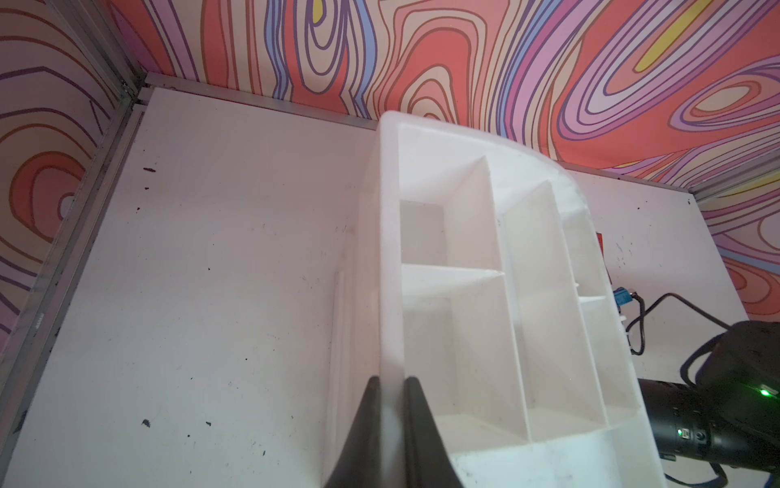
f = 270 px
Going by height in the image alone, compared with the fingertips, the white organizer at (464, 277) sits higher.
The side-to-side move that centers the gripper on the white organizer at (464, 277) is 4 centimetres right.
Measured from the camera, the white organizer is 15 centimetres away.
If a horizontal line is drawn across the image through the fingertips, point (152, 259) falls above it.
